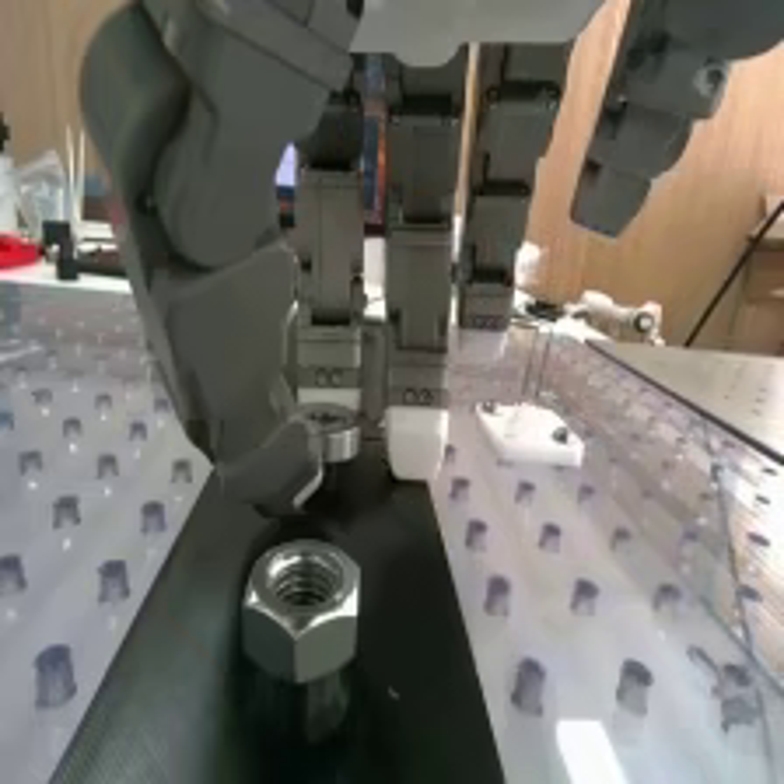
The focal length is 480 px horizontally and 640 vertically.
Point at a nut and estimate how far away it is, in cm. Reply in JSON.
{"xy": [306, 614], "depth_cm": 7.4}
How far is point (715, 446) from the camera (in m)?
0.236
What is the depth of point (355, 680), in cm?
8.9
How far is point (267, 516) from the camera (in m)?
0.122
